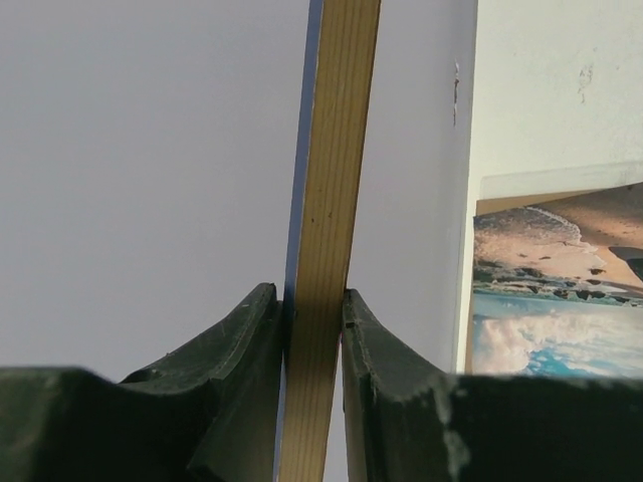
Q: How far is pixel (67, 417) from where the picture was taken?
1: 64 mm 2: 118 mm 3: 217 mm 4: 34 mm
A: 4
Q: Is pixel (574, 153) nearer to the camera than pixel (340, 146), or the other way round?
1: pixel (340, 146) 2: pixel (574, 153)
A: 1
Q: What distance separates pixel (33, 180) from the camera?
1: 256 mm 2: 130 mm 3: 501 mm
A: 3
